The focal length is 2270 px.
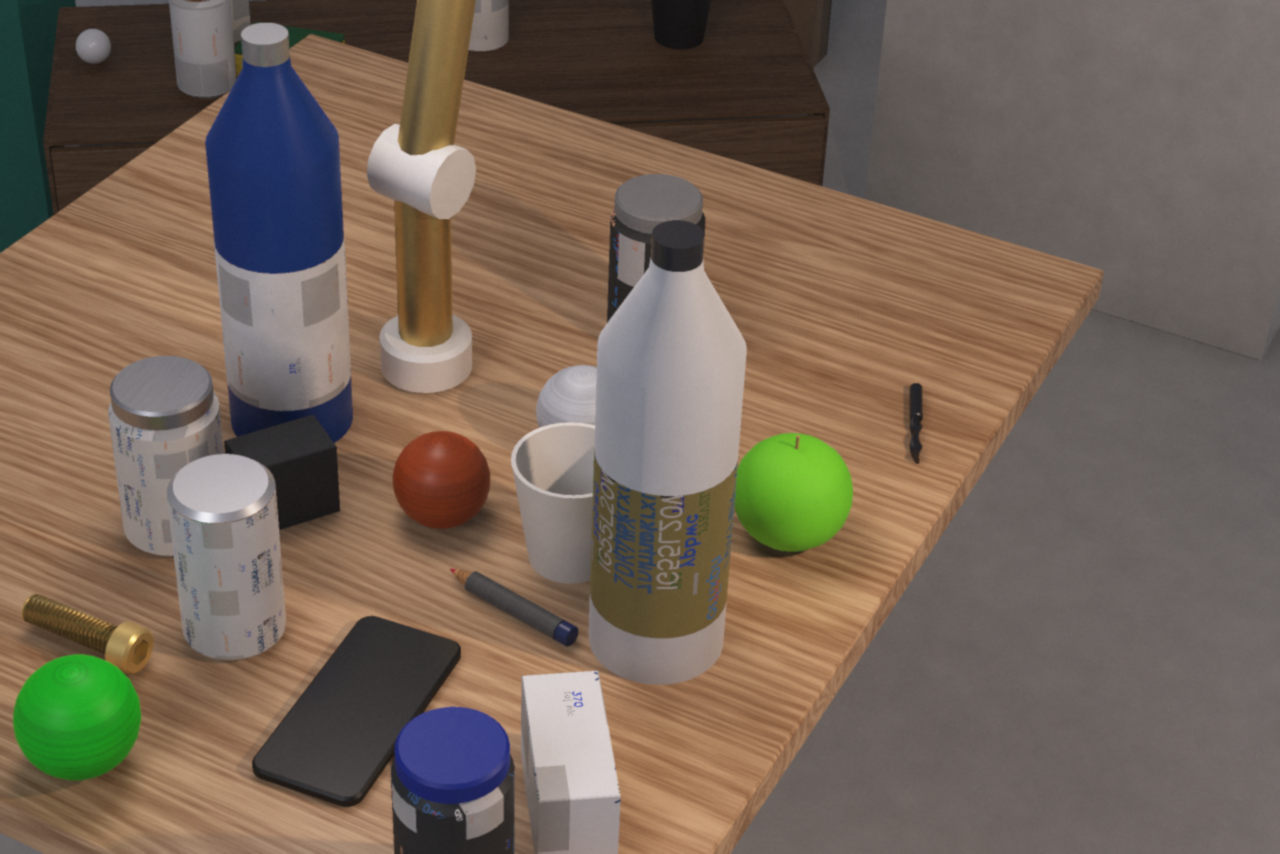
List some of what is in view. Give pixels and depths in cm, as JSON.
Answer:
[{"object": "phone", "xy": [356, 711], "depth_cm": 140.2}, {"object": "jar", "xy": [453, 785], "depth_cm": 120.4}]

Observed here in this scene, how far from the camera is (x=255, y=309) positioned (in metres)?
1.54

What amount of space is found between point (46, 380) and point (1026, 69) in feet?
6.07

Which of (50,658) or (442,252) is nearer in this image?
(50,658)

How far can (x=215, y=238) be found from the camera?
5.031 ft

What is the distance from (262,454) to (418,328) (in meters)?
0.18

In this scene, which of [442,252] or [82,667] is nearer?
[82,667]

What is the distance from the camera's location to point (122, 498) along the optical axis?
1504 millimetres

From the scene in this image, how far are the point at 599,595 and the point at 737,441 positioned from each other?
14.3 cm

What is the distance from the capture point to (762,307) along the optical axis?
1.78 m

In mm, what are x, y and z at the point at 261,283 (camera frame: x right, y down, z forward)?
(-254, -96, 1524)

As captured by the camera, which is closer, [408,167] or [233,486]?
[233,486]

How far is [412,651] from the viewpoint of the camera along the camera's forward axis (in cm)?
144.6

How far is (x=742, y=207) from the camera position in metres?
1.90

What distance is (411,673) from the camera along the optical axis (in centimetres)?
143.0

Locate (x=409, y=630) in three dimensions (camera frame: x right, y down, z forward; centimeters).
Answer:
(-14.9, 13.1, 146.2)

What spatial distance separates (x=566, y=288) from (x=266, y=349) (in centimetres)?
31.4

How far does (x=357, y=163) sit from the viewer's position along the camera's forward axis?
1933mm
